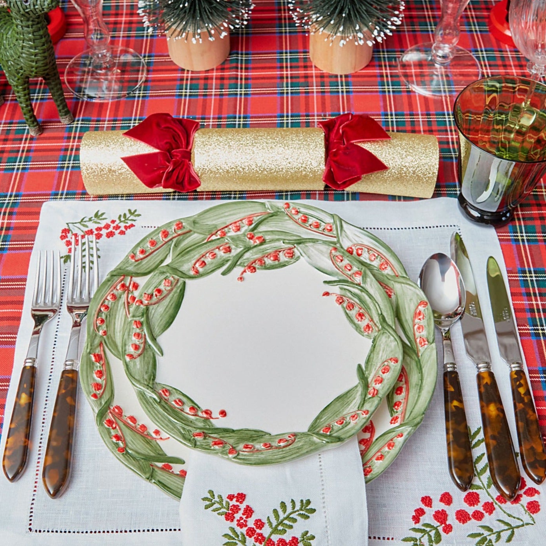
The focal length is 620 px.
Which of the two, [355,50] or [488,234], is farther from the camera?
[355,50]

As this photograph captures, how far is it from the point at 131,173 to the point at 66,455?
349 mm

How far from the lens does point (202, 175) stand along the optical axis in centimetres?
77

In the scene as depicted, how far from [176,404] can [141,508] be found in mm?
98

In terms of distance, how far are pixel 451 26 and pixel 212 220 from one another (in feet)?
1.67

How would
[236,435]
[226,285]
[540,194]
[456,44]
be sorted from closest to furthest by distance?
[236,435], [226,285], [540,194], [456,44]

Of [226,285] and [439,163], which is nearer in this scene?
[226,285]

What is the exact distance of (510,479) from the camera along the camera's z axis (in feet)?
1.89

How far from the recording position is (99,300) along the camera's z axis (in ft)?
2.08

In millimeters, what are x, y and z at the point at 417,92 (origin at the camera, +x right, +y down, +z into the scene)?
(213, -266, 913)

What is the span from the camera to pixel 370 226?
76 cm

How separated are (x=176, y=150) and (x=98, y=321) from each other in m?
0.26

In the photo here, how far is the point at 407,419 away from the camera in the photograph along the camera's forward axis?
574 millimetres

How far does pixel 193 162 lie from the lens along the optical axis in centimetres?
77

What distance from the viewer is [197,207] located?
769mm

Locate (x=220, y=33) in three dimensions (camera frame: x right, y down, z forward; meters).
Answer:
(-0.08, -0.35, 0.90)

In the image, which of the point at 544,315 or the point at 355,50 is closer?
the point at 544,315

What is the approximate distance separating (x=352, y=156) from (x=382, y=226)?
95 millimetres

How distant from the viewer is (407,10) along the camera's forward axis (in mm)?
1019

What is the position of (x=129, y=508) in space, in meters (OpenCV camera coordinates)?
(-0.13, 0.22, 0.58)

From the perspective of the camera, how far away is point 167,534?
0.57 meters

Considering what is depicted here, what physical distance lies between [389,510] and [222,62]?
2.24 feet

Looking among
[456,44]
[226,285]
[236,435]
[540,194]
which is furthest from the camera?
[456,44]
